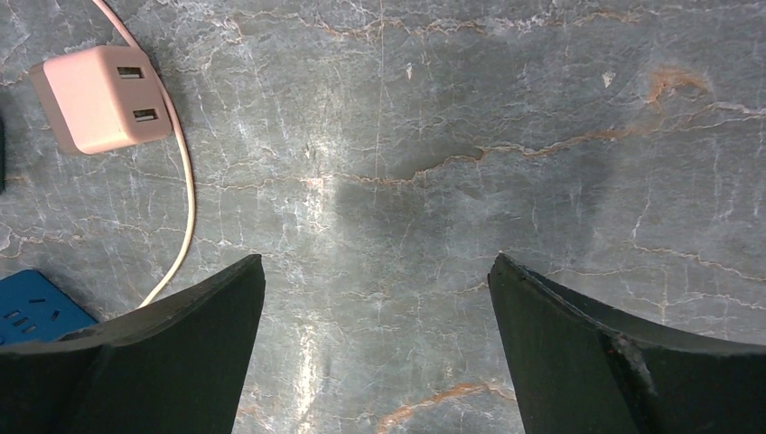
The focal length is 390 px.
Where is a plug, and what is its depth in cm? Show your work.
Location: (97, 86)
Edges: (46, 114), (157, 85)
Span in the image = sqrt((157 - 46)^2 + (114 - 85)^2) = 115 px
Physical span ≈ 4.9 cm
Distance = focal length * physical span / span in the image = 390 * 4.9 / 115 = 16.6 cm
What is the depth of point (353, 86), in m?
0.162
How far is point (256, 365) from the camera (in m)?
0.231
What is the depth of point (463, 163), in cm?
16.3
